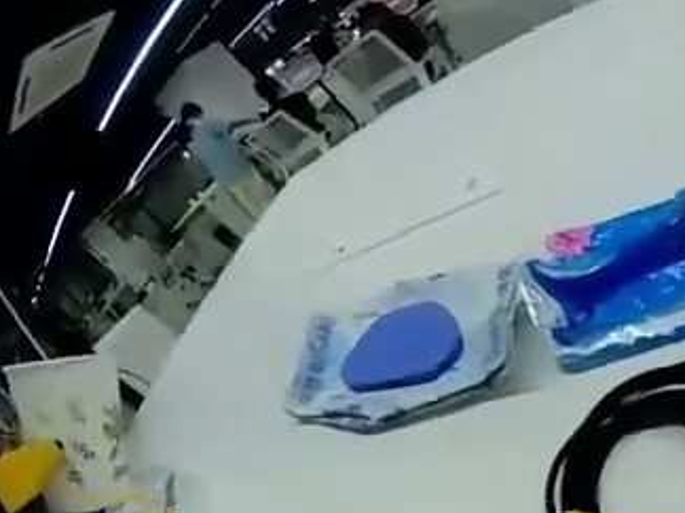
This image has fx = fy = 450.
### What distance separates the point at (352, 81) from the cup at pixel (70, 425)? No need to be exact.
roughly 114 inches

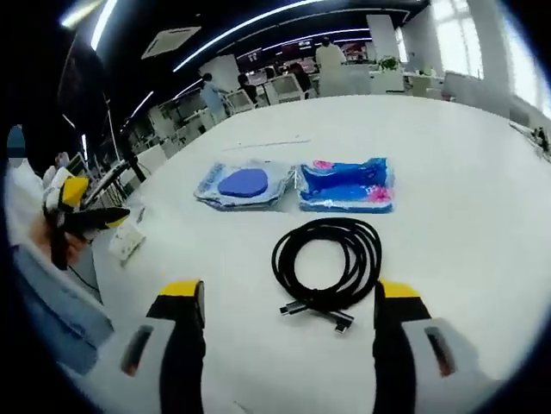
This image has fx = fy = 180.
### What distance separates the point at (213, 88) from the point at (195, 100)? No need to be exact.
roughly 80 inches

